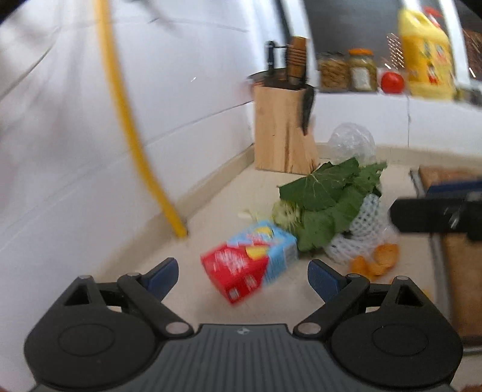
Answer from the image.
- estimated width of the knife block at pixel (282, 147): 14.1 centimetres.
- camera range to the yellow pipe at pixel (169, 213): 38.2 centimetres.
- the knife block at pixel (282, 147) or the small carton at pixel (248, 261) in front: The small carton.
